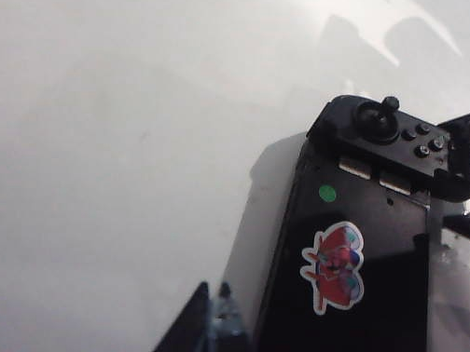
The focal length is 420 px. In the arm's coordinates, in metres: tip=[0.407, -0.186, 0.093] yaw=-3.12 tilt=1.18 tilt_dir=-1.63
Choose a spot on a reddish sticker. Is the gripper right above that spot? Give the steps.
Reddish sticker: at (335, 258)
Spot straight below the gripper: below the picture
Offset right in the picture: about 0.074 m
Offset up in the picture: about 0.054 m
Picture right, in the arm's axes = (cos(yaw), sin(yaw)) = (cos(-3.12), sin(-3.12)) = (-1.000, -0.022)
Picture up, in the arm's axes = (-sin(yaw), cos(yaw)) = (0.022, -1.000)
Move = offset right * picture right + offset up * picture up = 0.074 * (-1.000, -0.022) + 0.054 * (0.022, -1.000) = (-0.073, -0.056) m
Target = tip + move = (0.407, -0.186) + (-0.073, -0.056) = (0.334, -0.242) m
Distance to move = sqrt((-0.073)^2 + (-0.056)^2) = 0.092 m
Lined up (within 0.02 m)? 0.092 >= 0.02, so no
